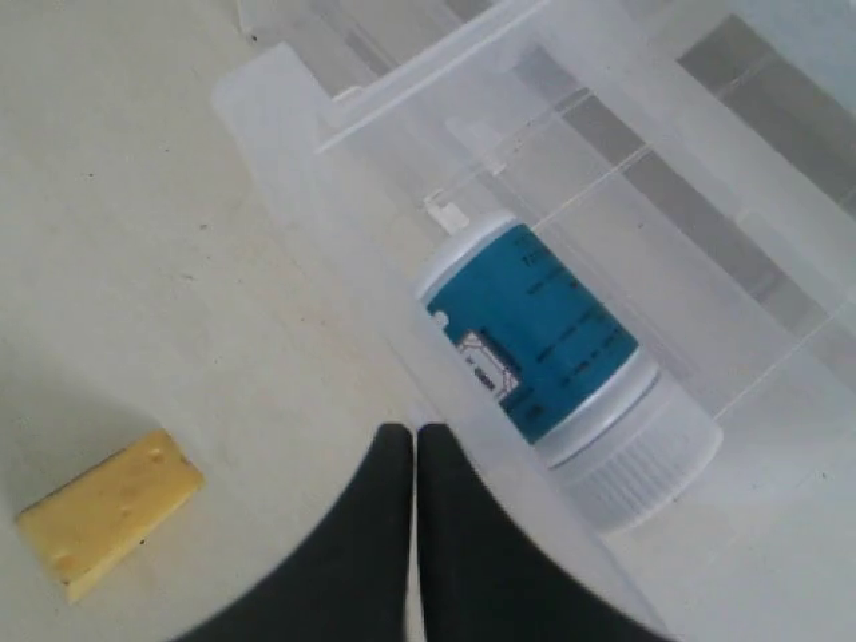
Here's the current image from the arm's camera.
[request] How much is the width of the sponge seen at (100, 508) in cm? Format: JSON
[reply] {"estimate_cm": 3.9}
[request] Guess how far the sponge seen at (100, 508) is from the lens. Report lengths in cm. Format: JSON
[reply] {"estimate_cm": 26.9}
